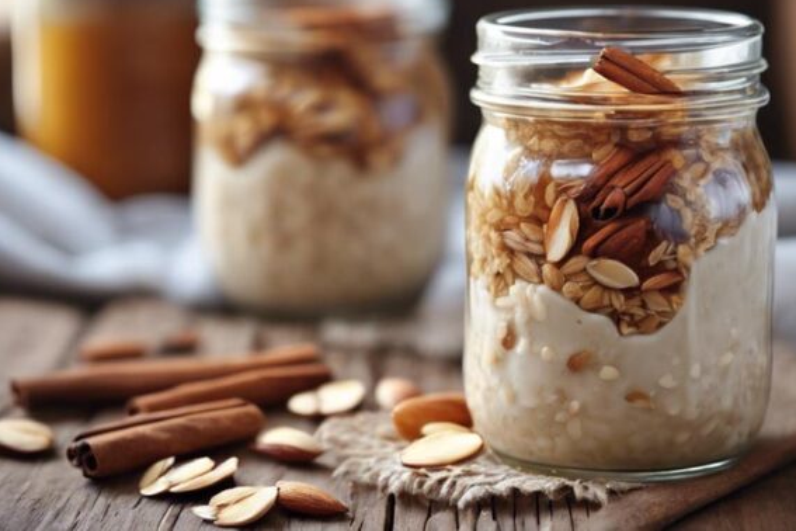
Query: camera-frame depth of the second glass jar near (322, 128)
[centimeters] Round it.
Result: 70 centimeters or so.
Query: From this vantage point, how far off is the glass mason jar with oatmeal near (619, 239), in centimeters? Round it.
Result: Maybe 53 centimeters.
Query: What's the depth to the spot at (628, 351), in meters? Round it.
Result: Estimated at 0.54 meters.
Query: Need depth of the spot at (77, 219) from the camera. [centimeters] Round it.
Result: It's roughly 81 centimeters from the lens.
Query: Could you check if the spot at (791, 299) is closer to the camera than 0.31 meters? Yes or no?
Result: no
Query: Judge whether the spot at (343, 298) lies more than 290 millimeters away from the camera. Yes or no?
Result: yes
